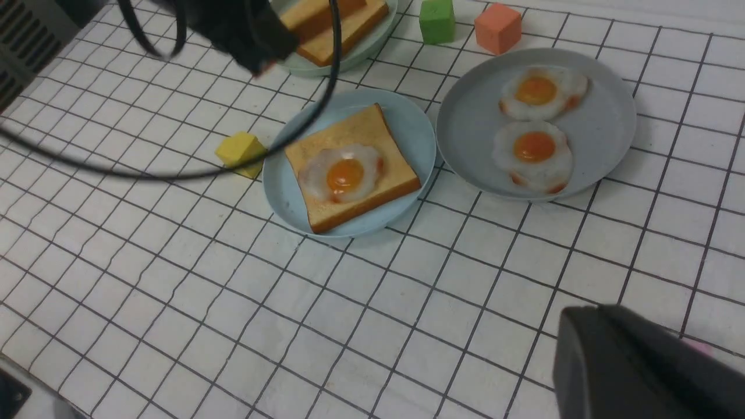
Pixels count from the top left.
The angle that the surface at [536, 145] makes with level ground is 2 deg.
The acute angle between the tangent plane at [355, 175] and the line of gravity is 82 deg.
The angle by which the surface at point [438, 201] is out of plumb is 90 deg.
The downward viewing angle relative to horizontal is 55 deg.
